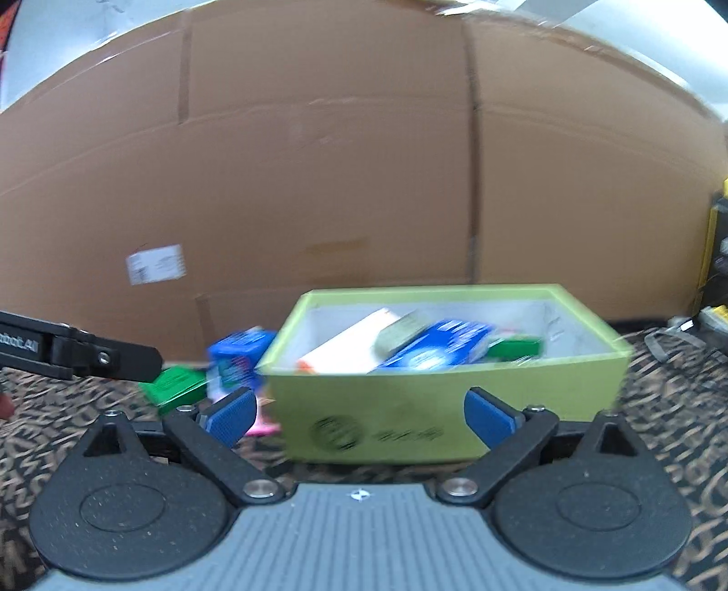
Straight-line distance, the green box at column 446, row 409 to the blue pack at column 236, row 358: 20.1 cm.
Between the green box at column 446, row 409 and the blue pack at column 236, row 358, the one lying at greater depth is the blue pack.
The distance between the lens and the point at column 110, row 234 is 34.7 cm.
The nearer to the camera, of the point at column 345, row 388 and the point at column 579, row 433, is the point at column 579, row 433.
